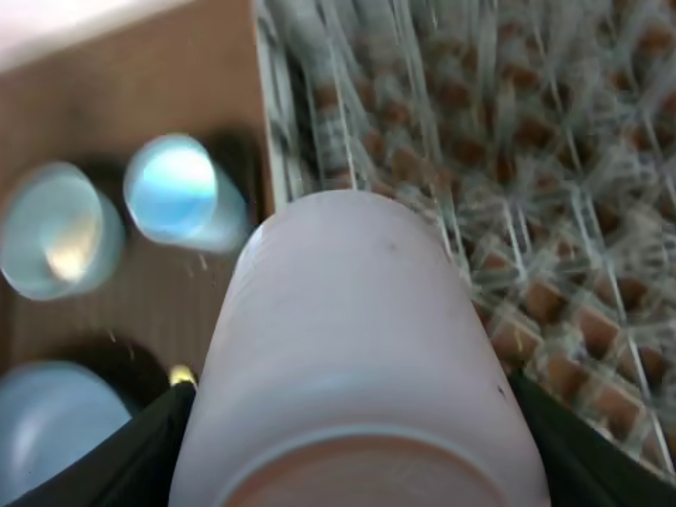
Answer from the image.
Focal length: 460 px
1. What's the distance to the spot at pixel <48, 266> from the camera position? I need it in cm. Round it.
47
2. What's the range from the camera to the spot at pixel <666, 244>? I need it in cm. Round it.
32
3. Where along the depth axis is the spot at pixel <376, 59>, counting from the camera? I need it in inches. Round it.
16
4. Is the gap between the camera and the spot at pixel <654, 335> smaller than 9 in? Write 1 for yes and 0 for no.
0
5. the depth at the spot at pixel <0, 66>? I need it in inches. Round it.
23
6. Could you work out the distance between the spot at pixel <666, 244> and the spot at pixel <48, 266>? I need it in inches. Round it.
22
